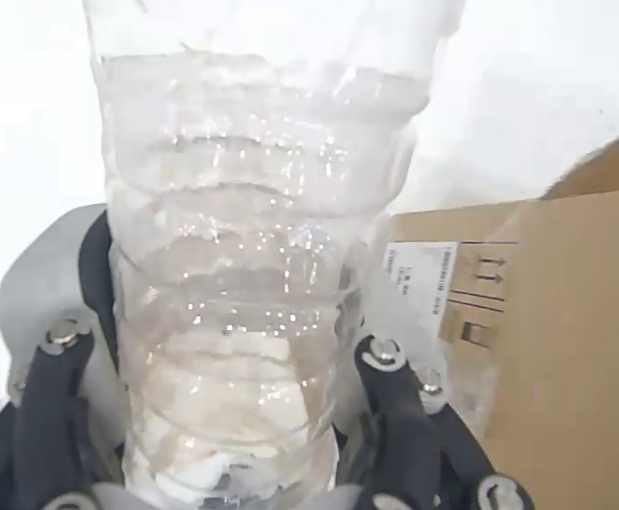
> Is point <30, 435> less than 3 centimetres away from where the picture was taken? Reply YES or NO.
NO
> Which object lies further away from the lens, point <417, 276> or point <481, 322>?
Point <417, 276>
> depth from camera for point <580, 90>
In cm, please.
Approx. 46.0 centimetres
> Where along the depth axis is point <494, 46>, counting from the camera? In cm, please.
Approx. 42.7 centimetres
